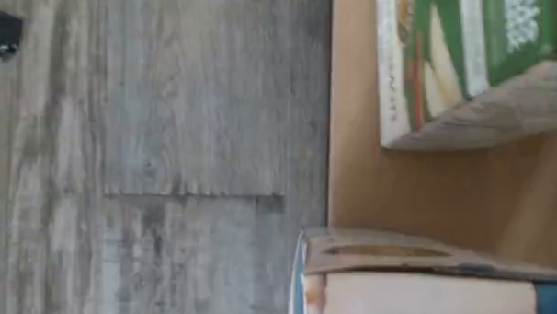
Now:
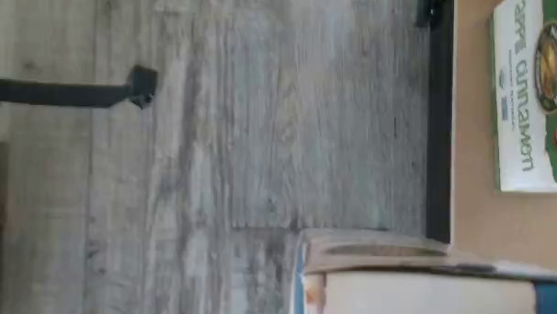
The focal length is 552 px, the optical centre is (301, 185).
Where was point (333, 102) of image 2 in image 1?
[221, 52]
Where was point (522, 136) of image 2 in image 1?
[390, 79]
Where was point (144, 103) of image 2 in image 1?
[8, 55]
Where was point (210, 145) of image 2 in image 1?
[80, 101]
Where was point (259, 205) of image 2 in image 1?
[136, 170]
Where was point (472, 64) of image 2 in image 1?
[354, 0]
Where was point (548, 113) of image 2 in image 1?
[403, 45]
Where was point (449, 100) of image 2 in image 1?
[331, 44]
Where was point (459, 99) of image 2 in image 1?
[338, 42]
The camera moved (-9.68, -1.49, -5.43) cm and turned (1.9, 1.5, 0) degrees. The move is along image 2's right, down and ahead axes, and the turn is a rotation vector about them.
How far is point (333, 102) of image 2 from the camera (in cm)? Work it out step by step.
In image 1: (221, 52)
Lens distortion: small
Corrected for the turn = (221, 52) rotated by (-1.9, -1.5, 0) degrees = (207, 71)
Disparity in x = 207 - 333 = -126 px
Pixels from centre = 207 - 301 = -94 px
Depth = (focal length · move right - pixels from centre · move ahead) / disparity = (552 · (-9.68) - (-94) · (-5.43)) / (-126) = (-5343.36 - 510.42) / (-126) = -5853.78 / (-126) = 46.5 cm
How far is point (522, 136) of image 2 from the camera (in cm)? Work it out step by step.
In image 1: (390, 79)
Lens distortion: small
Corrected for the turn = (390, 79) rotated by (-1.9, -1.5, 0) degrees = (375, 98)
Disparity in x = 375 - 522 = -147 px
Pixels from centre = 375 - 301 = 74 px
Depth = (focal length · move right - pixels from centre · move ahead) / disparity = (552 · (-9.68) - 74 · (-5.43)) / (-147) = (-5343.36 - (-401.82)) / (-147) = -4941.54 / (-147) = 33.6 cm
